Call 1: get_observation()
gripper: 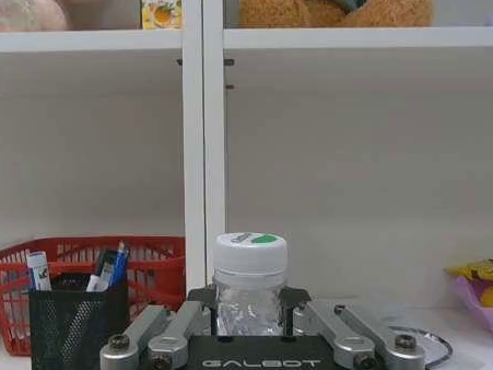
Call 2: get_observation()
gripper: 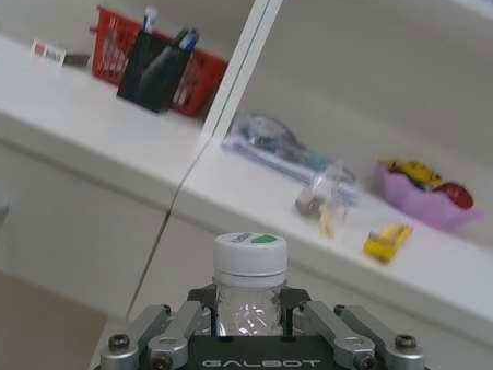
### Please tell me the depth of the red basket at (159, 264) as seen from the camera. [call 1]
465 mm, roughly.

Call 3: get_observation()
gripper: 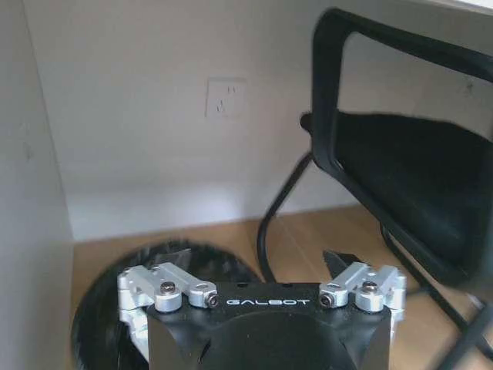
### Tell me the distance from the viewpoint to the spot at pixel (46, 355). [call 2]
The depth is 1036 mm.

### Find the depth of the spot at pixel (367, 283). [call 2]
The spot at pixel (367, 283) sits about 419 mm away.

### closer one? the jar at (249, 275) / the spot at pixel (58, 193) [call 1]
The closer one is the jar at (249, 275).

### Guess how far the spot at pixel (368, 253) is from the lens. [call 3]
It's 946 mm away.

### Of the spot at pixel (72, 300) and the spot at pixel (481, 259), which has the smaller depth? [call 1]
The spot at pixel (72, 300) is closer.

